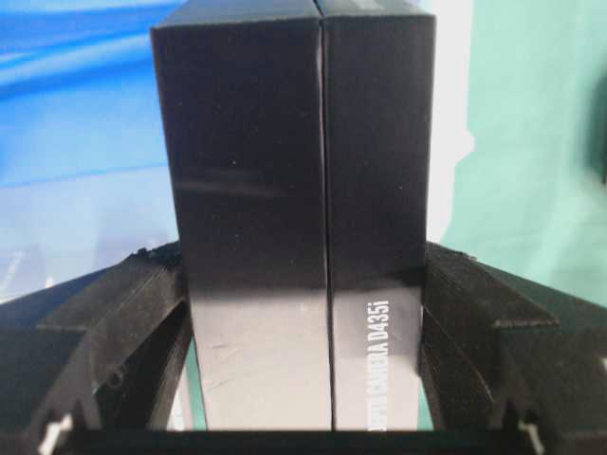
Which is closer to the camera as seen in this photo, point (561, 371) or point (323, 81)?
point (561, 371)

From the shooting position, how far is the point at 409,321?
13.5 centimetres

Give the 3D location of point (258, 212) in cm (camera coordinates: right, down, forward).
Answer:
(-0.7, -0.2, 12.1)

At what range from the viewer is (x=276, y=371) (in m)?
0.137

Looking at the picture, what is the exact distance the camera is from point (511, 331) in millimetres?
92

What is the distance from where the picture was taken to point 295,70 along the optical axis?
107 millimetres

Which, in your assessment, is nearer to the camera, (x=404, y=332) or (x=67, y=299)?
(x=67, y=299)

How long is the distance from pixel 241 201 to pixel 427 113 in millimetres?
39

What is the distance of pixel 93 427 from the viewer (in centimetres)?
10.1

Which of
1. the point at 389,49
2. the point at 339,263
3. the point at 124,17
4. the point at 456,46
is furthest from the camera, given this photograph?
the point at 456,46

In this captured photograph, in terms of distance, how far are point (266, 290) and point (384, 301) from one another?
2.6 centimetres

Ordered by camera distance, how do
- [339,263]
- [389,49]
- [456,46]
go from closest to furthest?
[389,49] < [339,263] < [456,46]

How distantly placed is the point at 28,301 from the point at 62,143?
0.999 feet

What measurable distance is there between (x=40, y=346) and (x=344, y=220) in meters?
0.061

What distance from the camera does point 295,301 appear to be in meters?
0.131

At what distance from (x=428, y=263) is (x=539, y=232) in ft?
1.491

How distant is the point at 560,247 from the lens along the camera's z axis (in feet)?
1.828

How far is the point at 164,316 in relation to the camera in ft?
0.439

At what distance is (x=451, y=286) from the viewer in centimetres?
11.7

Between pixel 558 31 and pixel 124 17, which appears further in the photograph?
pixel 558 31

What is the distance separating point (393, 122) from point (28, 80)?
320mm

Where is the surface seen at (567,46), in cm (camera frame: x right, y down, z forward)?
(21.6, -14.0, 47.7)

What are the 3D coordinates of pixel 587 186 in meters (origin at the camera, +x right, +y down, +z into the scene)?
(0.260, -0.033, 0.536)
